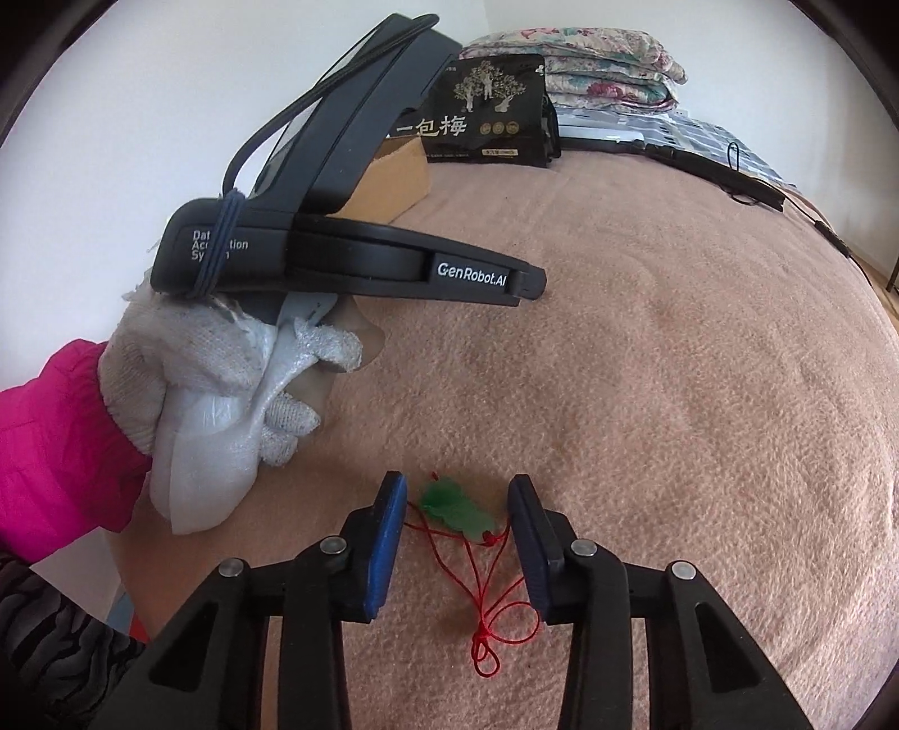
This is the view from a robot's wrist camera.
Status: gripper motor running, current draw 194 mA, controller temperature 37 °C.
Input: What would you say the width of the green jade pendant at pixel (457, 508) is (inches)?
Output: 0.6 inches.
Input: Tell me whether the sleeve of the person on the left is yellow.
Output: No, the sleeve is bright pink.
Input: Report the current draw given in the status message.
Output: The current draw is 194 mA.
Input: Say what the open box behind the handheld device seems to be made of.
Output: Brown cardboard
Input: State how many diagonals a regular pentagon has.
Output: A regular pentagon has five diagonals.
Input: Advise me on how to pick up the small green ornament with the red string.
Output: Grip the green piece gently and keep the string from snagging.
